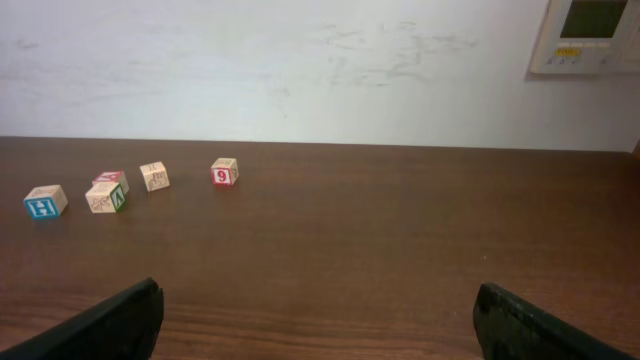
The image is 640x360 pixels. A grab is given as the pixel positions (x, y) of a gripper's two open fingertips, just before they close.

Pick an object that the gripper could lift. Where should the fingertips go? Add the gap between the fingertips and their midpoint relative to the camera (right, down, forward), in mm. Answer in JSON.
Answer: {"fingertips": [[83, 213], [134, 183]], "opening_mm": 82, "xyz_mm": [-284, 25, 443]}

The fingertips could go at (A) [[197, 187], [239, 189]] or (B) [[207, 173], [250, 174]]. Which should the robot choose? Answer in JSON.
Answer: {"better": "B", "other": "misses"}

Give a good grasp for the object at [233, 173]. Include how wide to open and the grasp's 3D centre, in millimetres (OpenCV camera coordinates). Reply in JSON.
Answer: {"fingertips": [[205, 177], [244, 179]], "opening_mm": 62, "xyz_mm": [-139, -1, 491]}

